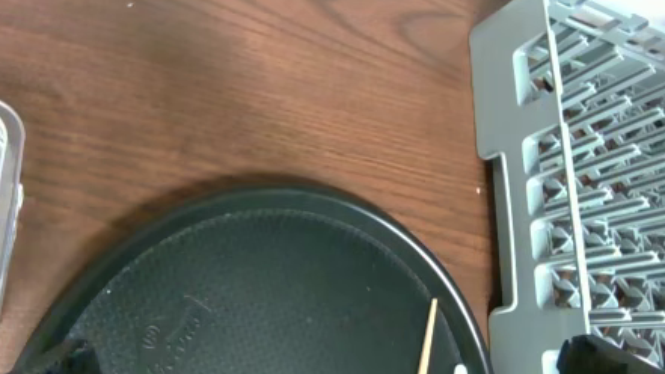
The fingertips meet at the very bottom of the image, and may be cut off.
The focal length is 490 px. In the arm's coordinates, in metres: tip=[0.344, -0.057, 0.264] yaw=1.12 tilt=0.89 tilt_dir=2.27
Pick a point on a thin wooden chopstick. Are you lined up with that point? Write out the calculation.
Thin wooden chopstick: pixel (430, 323)
Going straight down, the gripper lands at: (148, 356)
Offset right in the picture ≈ 0.225 m
Offset up in the picture ≈ 0.029 m
Picture right, in the arm's axes = (cos(yaw), sin(yaw)) = (cos(1.12), sin(1.12)) = (0.436, 0.900)
Picture up, in the arm's axes = (-sin(yaw), cos(yaw)) = (-0.900, 0.436)
Move = offset right × picture right + offset up × picture up = 0.225 × (0.436, 0.900) + 0.029 × (-0.900, 0.436) = (0.072, 0.215) m
Goal = tip + move = (0.344, -0.057) + (0.072, 0.215) = (0.416, 0.158) m
Distance to move = √(0.072² + 0.215²) = 0.227 m
Lined up (within 0.02 m)? 0.227 ≥ 0.02, so no
